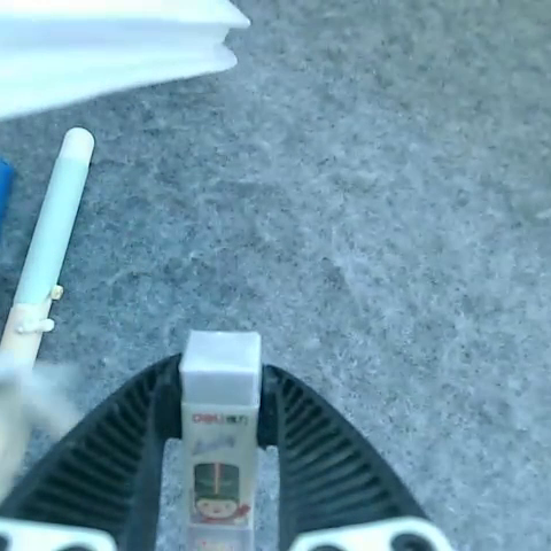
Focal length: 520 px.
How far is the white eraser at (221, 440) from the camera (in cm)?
12.1
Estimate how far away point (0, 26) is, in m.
0.219
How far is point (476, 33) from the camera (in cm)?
23.3
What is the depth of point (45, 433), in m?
0.176
